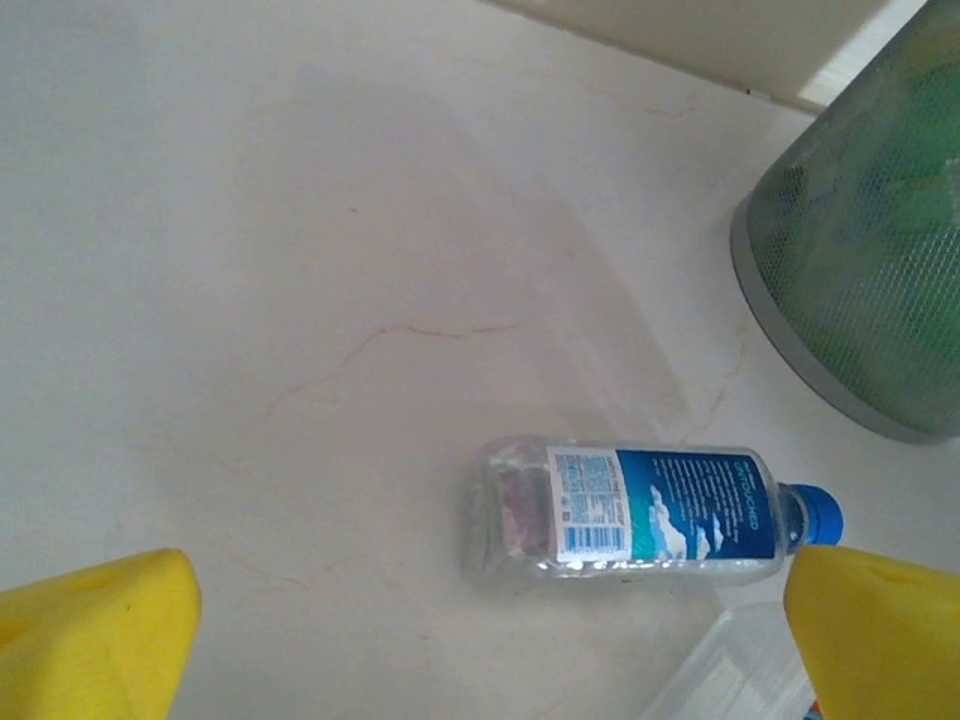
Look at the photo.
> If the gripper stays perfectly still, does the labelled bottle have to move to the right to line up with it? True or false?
False
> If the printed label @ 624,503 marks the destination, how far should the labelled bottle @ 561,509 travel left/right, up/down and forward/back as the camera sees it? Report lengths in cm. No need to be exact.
Right: 2 centimeters, up: 0 centimeters and forward: 1 centimeter
